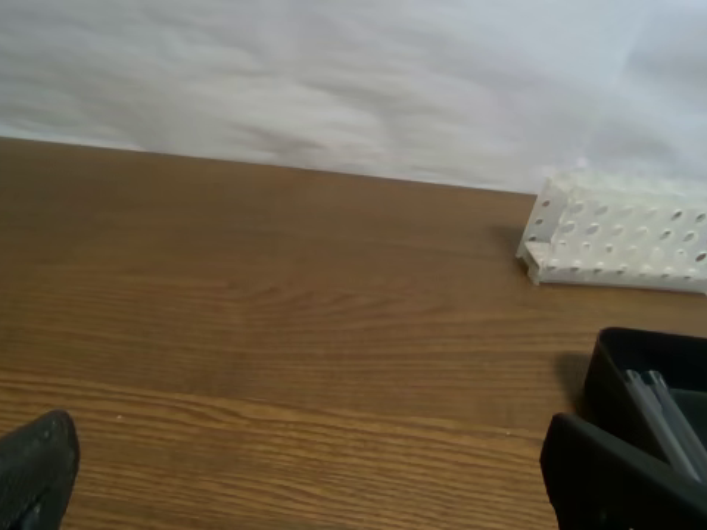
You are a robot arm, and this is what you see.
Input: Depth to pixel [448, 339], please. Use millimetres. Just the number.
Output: 374
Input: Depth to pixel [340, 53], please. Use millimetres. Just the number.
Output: 540
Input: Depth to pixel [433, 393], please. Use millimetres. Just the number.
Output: 326
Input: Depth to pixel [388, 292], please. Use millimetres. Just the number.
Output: 416
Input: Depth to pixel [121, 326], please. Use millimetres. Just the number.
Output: 333
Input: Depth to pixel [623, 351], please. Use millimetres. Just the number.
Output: 338
